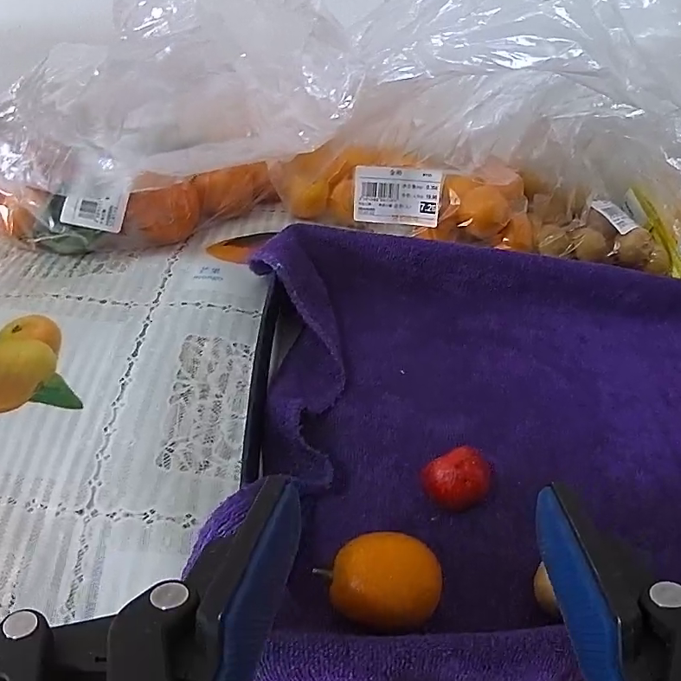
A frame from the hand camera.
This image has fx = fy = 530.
Q: With col = int(2 * x / width), which index would the small red fruit at pixel (456, 478) get, column 1 or column 0?
A. column 0 B. column 1
A: B
Q: Suppose a toy car drives from the purple towel at pixel (515, 353) straight to the photo's left side. Does it have to cross the middle of the photo?
A. yes B. no
A: A
Q: Would panning the wrist camera slightly left bring the purple towel at pixel (515, 353) nearer the image centre?
A. yes B. no
A: B
